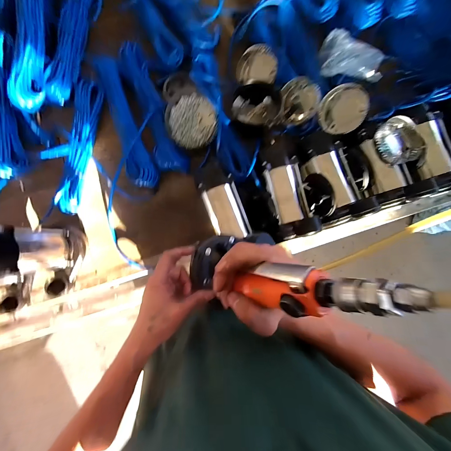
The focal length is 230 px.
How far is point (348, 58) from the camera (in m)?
0.548
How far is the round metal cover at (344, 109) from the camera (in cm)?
55.0
